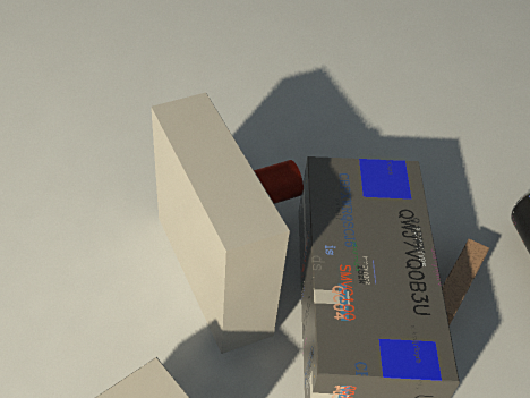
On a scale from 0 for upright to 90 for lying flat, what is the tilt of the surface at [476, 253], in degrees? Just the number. 90
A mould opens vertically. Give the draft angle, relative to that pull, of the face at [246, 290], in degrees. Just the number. 0
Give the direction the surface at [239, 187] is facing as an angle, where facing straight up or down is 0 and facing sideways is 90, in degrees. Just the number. 0
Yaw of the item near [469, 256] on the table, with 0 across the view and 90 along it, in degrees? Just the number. 60
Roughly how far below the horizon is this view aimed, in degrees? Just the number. 48
